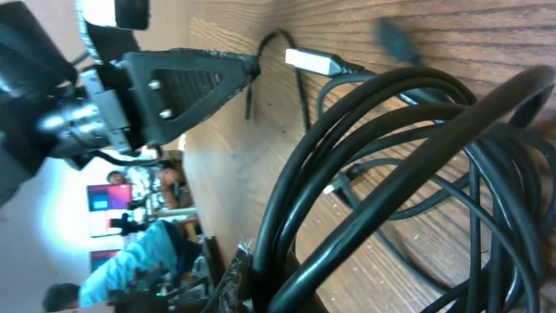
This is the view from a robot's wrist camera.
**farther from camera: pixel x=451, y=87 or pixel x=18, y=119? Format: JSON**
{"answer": "pixel x=18, y=119"}

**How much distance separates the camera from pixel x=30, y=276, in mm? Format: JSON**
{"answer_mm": 2445}

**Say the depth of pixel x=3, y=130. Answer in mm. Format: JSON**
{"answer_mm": 229}

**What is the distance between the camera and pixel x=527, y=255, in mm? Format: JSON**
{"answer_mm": 95}

